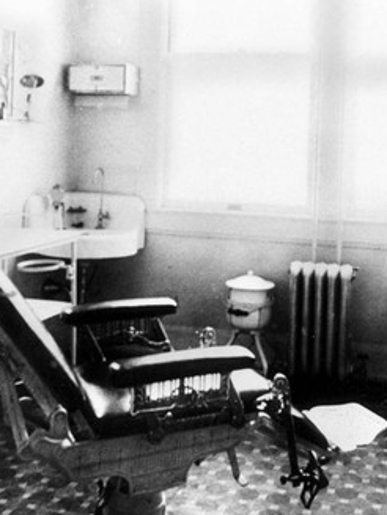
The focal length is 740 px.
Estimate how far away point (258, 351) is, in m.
4.50
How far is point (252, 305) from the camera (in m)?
4.40
